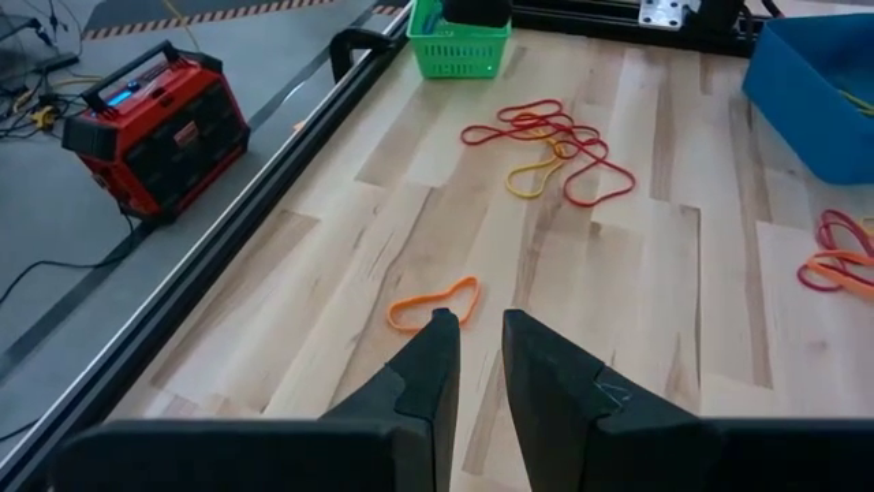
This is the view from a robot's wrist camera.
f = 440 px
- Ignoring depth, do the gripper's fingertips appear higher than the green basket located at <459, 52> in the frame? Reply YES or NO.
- NO
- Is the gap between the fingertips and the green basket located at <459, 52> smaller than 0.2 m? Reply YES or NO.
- NO
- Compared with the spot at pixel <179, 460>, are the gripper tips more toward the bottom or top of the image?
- top
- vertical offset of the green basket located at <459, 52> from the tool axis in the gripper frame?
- up by 0.094 m
